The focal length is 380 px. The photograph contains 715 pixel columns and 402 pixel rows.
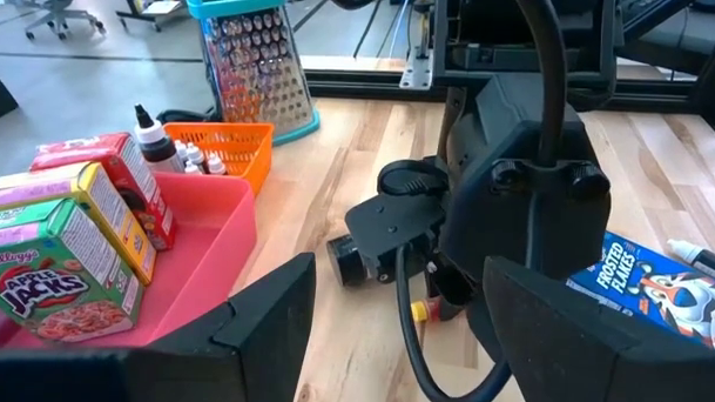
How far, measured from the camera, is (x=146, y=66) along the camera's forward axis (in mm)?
3072

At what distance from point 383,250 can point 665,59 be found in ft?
2.26

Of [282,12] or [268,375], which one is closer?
[268,375]

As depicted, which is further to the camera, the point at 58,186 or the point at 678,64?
the point at 678,64

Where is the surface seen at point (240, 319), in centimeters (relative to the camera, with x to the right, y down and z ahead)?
(-2.1, 2.1, 6.8)

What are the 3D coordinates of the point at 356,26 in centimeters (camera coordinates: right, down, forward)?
(-0.8, -154.8, 337.7)

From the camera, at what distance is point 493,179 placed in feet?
0.45

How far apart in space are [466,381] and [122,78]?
3.40 m

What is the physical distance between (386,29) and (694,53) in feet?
9.80

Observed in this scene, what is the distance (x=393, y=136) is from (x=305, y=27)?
3.30 m

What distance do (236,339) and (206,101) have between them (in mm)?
2754

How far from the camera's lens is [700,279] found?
287 mm

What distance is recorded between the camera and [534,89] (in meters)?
0.15

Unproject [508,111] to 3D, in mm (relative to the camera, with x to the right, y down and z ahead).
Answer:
(59, -35, 147)

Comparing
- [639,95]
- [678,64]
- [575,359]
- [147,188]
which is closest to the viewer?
[575,359]

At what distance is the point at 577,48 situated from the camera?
0.17 metres

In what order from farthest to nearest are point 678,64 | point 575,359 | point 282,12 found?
point 678,64 > point 282,12 > point 575,359

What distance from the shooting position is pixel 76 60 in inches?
126.98

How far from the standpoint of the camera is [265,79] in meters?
0.51

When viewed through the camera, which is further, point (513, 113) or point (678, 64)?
point (678, 64)

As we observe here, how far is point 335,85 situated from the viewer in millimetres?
651

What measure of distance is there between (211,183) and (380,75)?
0.39 meters

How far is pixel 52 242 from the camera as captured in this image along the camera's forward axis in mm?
264
